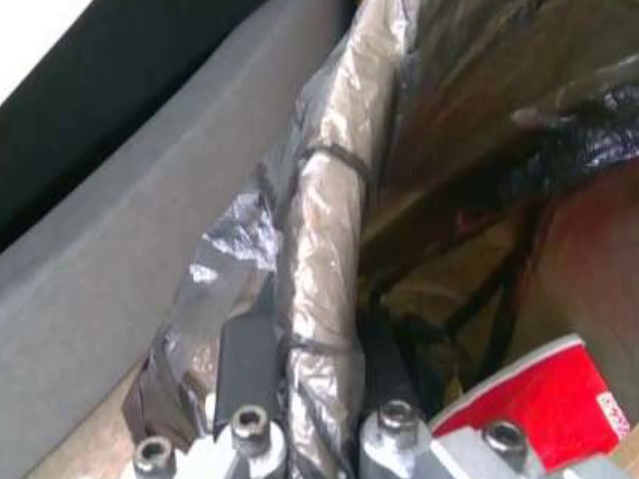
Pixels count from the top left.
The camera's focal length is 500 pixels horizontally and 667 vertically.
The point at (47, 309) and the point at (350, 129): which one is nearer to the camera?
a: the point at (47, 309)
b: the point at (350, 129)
b: the point at (350, 129)
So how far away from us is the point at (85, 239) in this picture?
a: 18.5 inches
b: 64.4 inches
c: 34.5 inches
a: 18.5 inches
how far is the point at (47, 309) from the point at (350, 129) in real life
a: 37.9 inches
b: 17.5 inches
b: 17.5 inches
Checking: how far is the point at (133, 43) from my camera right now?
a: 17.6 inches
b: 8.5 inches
a: 17.6 inches
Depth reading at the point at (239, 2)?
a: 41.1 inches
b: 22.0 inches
b: 22.0 inches
